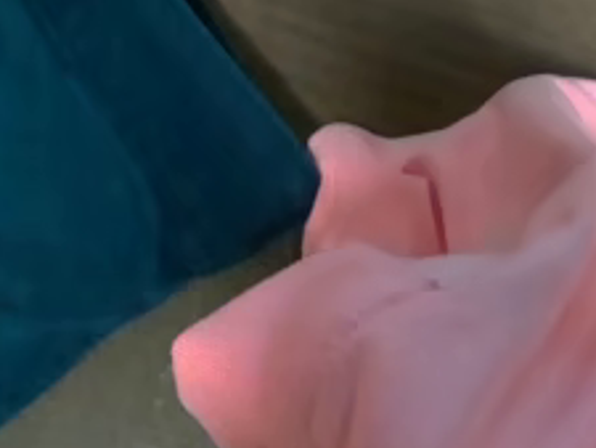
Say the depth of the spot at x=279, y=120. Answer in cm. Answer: About 24.0 cm.
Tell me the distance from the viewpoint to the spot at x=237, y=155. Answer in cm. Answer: 23.6 cm or so.
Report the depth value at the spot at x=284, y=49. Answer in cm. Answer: It's roughly 30.7 cm from the lens.
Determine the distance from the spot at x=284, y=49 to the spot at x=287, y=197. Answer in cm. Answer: 9.0 cm or so.
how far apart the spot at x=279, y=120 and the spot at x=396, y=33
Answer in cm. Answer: approx 9.2 cm
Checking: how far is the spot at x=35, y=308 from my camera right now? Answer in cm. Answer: 22.1 cm or so.
